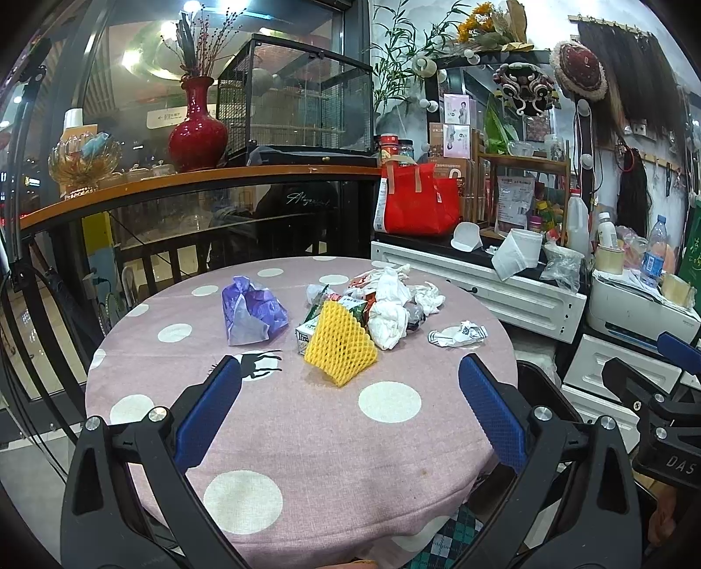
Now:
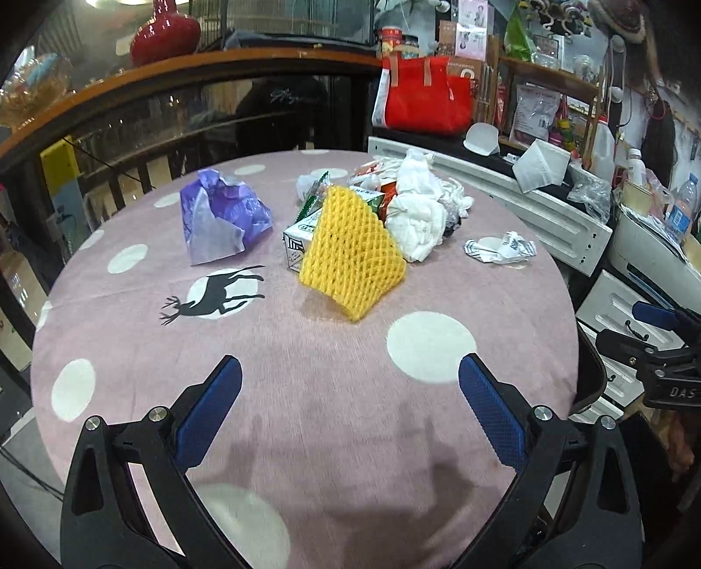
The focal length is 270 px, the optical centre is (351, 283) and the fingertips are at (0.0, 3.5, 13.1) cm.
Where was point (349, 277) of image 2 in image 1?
[335, 359]
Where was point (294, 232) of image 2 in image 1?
[303, 329]
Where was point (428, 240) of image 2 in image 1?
[396, 334]
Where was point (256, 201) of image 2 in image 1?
[276, 304]
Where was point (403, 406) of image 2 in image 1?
[364, 435]
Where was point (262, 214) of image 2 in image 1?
[281, 314]
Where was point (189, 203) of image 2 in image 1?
[230, 302]
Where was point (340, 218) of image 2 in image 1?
[330, 321]
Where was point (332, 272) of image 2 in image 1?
[324, 355]
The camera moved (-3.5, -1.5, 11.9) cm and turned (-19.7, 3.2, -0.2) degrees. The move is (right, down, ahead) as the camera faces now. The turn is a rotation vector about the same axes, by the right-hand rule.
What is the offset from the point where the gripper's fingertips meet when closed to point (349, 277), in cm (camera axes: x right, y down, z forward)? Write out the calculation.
Same point in image 1: (335, 359)
Lens distortion: small
With the camera's turn undone = (335, 359) rotated by (19.7, -3.2, 0.2) degrees = (320, 264)
Disparity in x = 320 − 349 = -29 px
Pixels from centre = 320 − 351 = -31 px
Depth = (focal length × move right − pixels from centre × move ahead) ÷ disparity = (270 × (-3.5) − (-31) × 11.9) ÷ (-29) = (-945 − (-368.9)) ÷ (-29) = -576.1 ÷ (-29) = 19.9 cm
Right of the camera = (x − centre x) × depth ÷ focal length = (349 − 351) × 19.9 ÷ 270 = -0.1 cm
Down from the camera = (y − centre y) × depth ÷ focal length = (277 − 283) × 19.9 ÷ 270 = -0.4 cm
From the fingertips = (right, down, depth) − fingertips = (-0.1, -0.4, 19.9) − (0.0, 3.5, 13.1) = (-0.1, -3.9, 6.8) cm
If I closed now, would that point be between the fingertips? no
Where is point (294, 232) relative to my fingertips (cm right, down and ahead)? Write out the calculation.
Same point in image 1: (303, 329)
Lens distortion: small
With the camera's turn undone = (303, 329) rotated by (19.7, -3.2, 0.2) degrees = (287, 235)
Disparity in x = 287 − 294 = -7 px, too small to triangulate
Depth ≈ 22.2 cm
Right of the camera ≈ -4.8 cm
Down from the camera ≈ -4.3 cm
From the fingertips = (right, down, depth) − fingertips = (-4.8, -4.3, 22.2) − (0.0, 3.5, 13.1) = (-4.8, -7.8, 9.1) cm
If I closed now, would that point be between the fingertips? no
